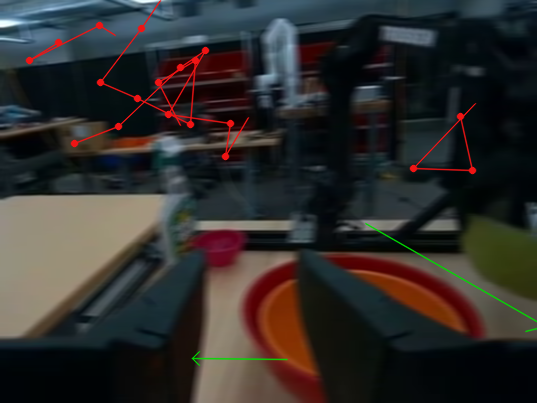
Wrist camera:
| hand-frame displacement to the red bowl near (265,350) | Right: 29 mm; down: 212 mm; forward: 201 mm. |
